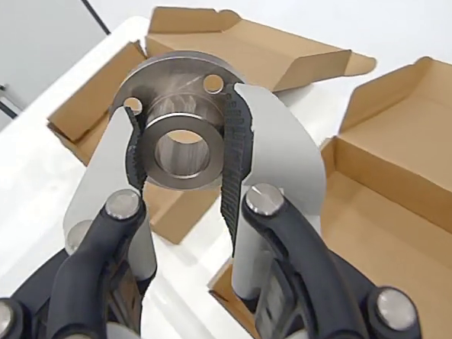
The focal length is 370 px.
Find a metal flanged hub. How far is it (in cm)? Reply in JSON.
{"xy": [176, 95], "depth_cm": 13.5}
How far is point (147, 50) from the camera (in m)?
0.698
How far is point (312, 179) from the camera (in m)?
0.102
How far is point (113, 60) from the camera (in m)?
0.664
